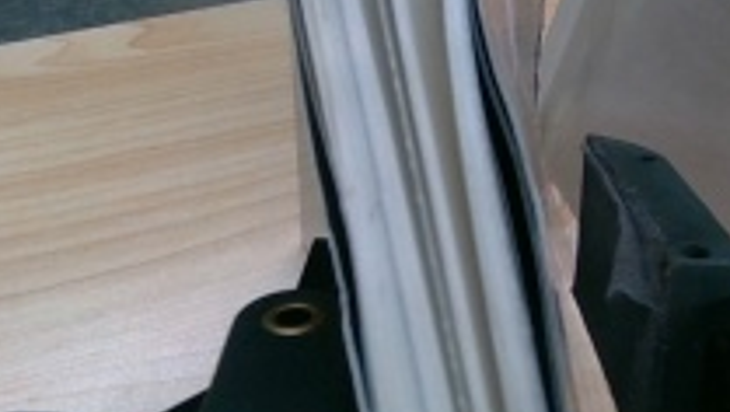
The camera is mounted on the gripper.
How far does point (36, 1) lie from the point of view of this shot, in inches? Approximately 48.6 in
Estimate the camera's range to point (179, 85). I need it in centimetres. Approximately 34.9 cm
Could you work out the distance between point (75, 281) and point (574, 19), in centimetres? Approximately 20.9 cm
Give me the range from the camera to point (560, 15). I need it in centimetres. Approximately 24.3 cm
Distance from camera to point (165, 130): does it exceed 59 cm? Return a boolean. False
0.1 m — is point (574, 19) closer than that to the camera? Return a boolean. False
